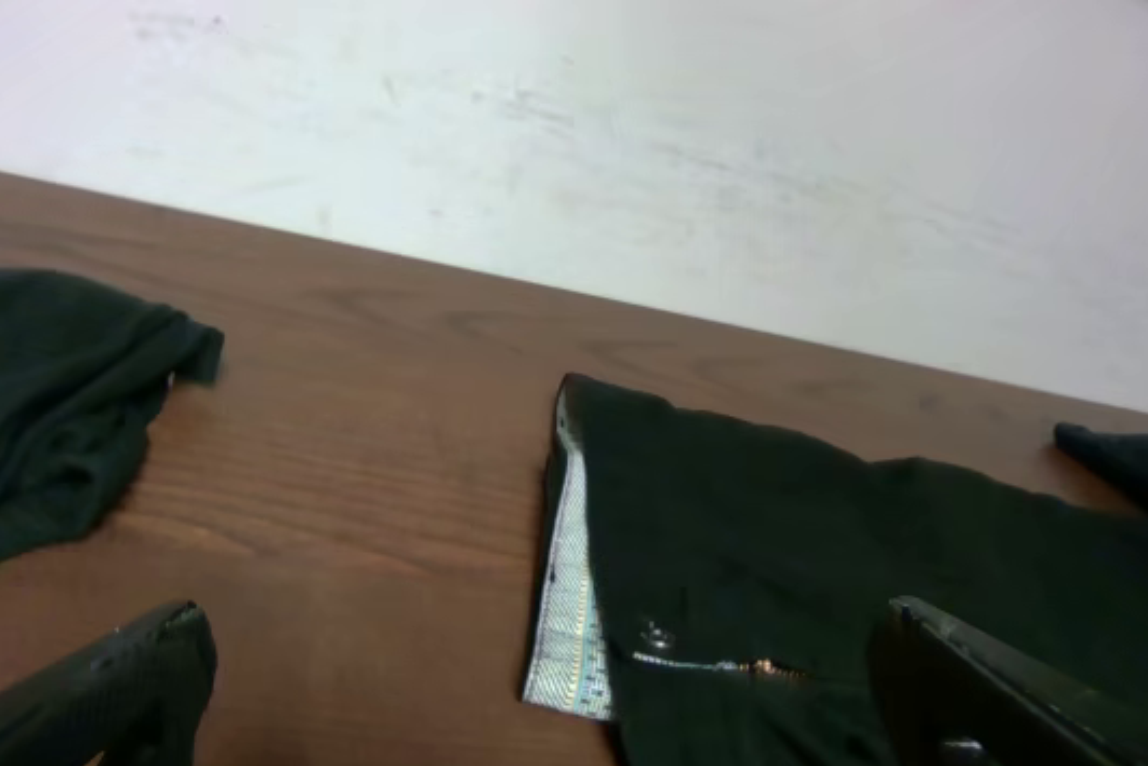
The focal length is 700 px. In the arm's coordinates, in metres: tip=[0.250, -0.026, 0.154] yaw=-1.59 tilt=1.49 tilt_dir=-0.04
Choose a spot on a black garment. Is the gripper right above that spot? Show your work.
Black garment: at (14, 363)
Spot straight below the gripper: below the image
Offset right in the image: about -0.210 m
Offset up in the image: about 0.210 m
Image right, in the arm's axes = (cos(yaw), sin(yaw)) = (cos(-1.59), sin(-1.59)) = (-0.019, -1.000)
Image up, in the arm's axes = (-sin(yaw), cos(yaw)) = (1.000, -0.019)
Move = offset right * image right + offset up * image up = -0.210 * (-0.019, -1.000) + 0.210 * (1.000, -0.019) = (0.214, 0.206) m
Target = tip + move = (0.250, -0.026) + (0.214, 0.206) = (0.464, 0.180) m
Length of the move = sqrt(0.214^2 + 0.206^2) = 0.297 m
Lined up (within 0.02 m)? 0.297 >= 0.02, so no
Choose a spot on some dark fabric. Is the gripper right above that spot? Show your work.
Dark fabric: at (762, 536)
Spot straight below the gripper: below the image
Offset right in the image: about 0.168 m
Offset up in the image: about 0.225 m
Image right, in the arm's axes = (cos(yaw), sin(yaw)) = (cos(-1.59), sin(-1.59)) = (-0.019, -1.000)
Image up, in the arm's axes = (-sin(yaw), cos(yaw)) = (1.000, -0.019)
Move = offset right * image right + offset up * image up = 0.168 * (-0.019, -1.000) + 0.225 * (1.000, -0.019) = (0.222, -0.172) m
Target = tip + move = (0.250, -0.026) + (0.222, -0.172) = (0.472, -0.198) m
Length of the move = sqrt(0.222^2 + (-0.172)^2) = 0.281 m
Lined up (within 0.02 m)? 0.281 >= 0.02, so no
